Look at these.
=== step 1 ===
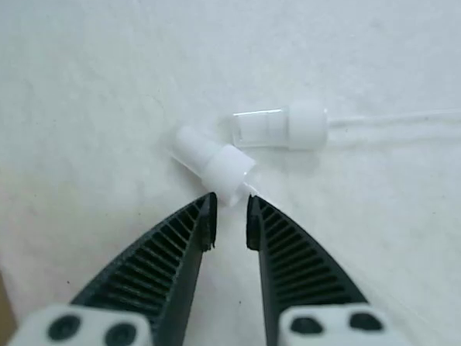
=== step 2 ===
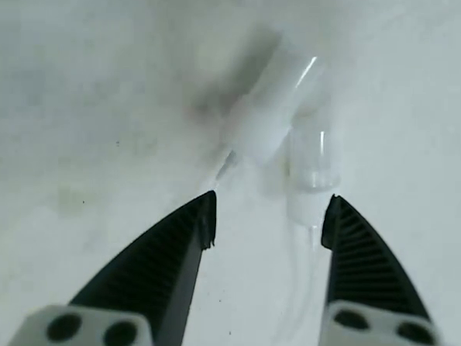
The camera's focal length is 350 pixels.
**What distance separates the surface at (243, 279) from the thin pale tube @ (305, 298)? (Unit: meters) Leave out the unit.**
0.036

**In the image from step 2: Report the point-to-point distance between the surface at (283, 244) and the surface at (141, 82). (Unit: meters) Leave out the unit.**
0.101

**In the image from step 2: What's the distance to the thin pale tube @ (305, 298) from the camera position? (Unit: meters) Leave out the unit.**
0.188

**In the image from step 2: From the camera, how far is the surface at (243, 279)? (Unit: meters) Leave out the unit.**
0.181

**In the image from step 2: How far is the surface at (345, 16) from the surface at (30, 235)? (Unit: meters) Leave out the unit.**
0.170

